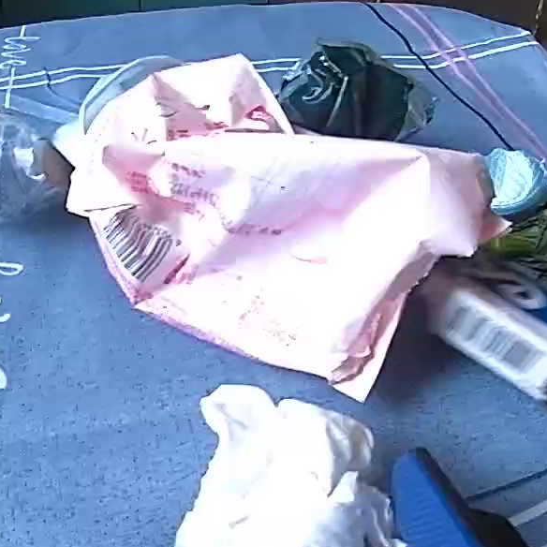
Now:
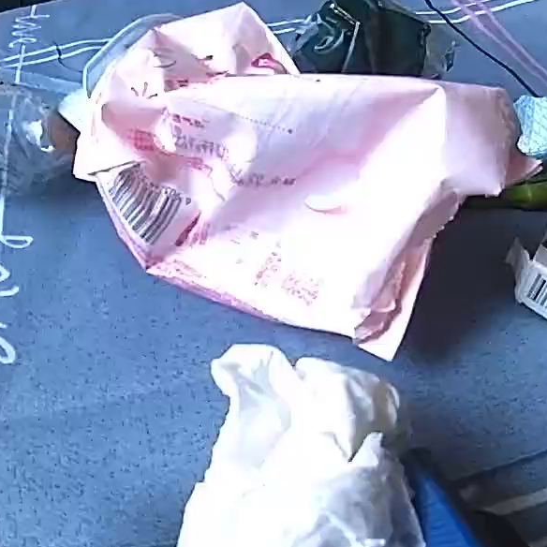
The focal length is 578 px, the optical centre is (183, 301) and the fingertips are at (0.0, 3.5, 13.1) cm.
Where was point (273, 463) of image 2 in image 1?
[258, 495]
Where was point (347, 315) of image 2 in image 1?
[326, 358]
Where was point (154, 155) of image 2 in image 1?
[148, 198]
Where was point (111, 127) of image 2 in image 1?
[111, 169]
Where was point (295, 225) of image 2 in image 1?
[279, 271]
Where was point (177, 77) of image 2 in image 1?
[177, 127]
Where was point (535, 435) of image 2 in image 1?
[492, 471]
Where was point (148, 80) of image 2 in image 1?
[148, 126]
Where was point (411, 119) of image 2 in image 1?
[395, 182]
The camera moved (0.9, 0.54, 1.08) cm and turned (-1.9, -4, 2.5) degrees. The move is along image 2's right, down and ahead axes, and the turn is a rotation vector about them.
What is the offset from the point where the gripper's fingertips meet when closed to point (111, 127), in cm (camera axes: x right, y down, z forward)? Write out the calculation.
Match in image 1: (111, 169)
Lens distortion: small
Without the rotation = (111, 169) rotated by (1.9, 4, -2.5) degrees = (145, 152)
Disparity in x = 145 - 111 = 34 px
Pixels from centre = 145 - 183 = -38 px
Depth = (focal length × move right - pixels from centre × move ahead) / disparity = (578 × 0.9 - (-38) × 1.08) / 34 = (520.2 - (-41.04)) / 34 = 561.24 / 34 = 16.5 cm
Right of the camera = (x - centre x) × depth / focal length = (111 - 183) × 16.5 / 578 = -2.1 cm
Down from the camera = (y - centre y) × depth / focal length = (127 - 301) × 16.5 / 578 = -5.0 cm
From the fingertips = (right, down, depth) - fingertips = (-2.1, -5.0, 16.5) - (0.0, 3.5, 13.1) = (-2.1, -8.5, 3.4) cm
If I closed now, would that point be between the fingertips? no
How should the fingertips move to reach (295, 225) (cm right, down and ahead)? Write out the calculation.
Match in image 1: (279, 271)
Lens distortion: small
Without the rotation = (279, 271) rotated by (1.9, 4, -2.5) degrees = (319, 246)
Disparity in x = 319 - 295 = 24 px
Pixels from centre = 319 - 183 = 136 px
Depth = (focal length × move right - pixels from centre × move ahead) / disparity = (578 × 0.9 - 136 × 1.08) / 24 = (520.2 - 146.88) / 24 = 373.32 / 24 = 15.6 cm
Right of the camera = (x - centre x) × depth / focal length = (295 - 183) × 15.6 / 578 = 3.0 cm
Down from the camera = (y - centre y) × depth / focal length = (225 - 301) × 15.6 / 578 = -2.1 cm
From the fingertips = (right, down, depth) - fingertips = (3.0, -2.1, 15.6) - (0.0, 3.5, 13.1) = (3.0, -5.6, 2.5) cm
If I closed now, would that point be between the fingertips? no
